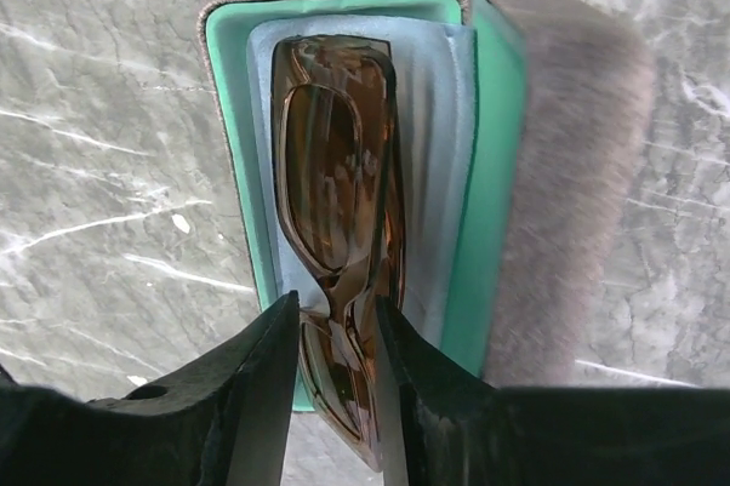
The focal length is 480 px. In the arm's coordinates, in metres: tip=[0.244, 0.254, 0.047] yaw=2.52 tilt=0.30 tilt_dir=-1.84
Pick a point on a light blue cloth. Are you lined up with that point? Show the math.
Light blue cloth: at (432, 52)
Going straight down, the gripper lands at: (333, 302)
Error right in the picture ≈ 0.025 m
Error up in the picture ≈ 0.072 m
Picture right, in the arm's axes = (cos(yaw), sin(yaw)) = (cos(2.52), sin(2.52)) = (-0.813, 0.582)
Picture up, in the arm's axes = (-sin(yaw), cos(yaw)) = (-0.582, -0.813)
Move = error right · picture right + error up · picture up = 0.025 · (-0.813, 0.582) + 0.072 · (-0.582, -0.813) = (-0.062, -0.044) m
New position = tip + move = (0.244, 0.254) + (-0.062, -0.044) = (0.182, 0.210) m
Distance to move = √((-0.062)² + (-0.044)²) = 0.076 m
Lined up (within 0.02 m)? 0.076 ≥ 0.02, so no
